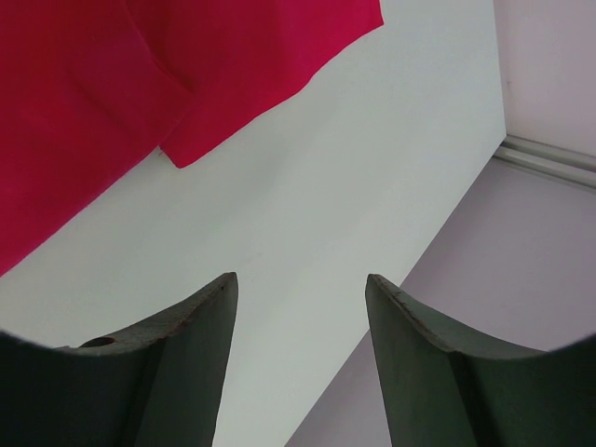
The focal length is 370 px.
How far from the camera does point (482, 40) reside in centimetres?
35.3

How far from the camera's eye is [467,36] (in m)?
0.337

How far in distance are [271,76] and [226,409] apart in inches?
11.69

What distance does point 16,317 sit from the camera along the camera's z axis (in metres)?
0.183

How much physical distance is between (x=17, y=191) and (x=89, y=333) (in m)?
0.105

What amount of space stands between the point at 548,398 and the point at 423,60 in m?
0.324

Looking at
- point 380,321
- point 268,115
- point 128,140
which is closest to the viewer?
point 380,321

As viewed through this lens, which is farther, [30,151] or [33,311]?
[33,311]

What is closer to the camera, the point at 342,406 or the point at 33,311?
the point at 33,311

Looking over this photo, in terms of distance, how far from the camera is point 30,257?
0.576 ft

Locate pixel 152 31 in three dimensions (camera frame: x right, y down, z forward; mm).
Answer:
(-68, -88, 162)

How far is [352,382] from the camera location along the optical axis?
1.552 ft

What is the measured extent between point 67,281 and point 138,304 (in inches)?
1.83

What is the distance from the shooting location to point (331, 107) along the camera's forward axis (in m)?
0.266

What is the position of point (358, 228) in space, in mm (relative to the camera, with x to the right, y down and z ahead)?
(56, 2, 360)

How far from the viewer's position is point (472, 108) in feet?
1.318

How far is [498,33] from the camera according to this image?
1.159ft

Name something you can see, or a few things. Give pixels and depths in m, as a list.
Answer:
- red cloth (103, 103): 0.153 m
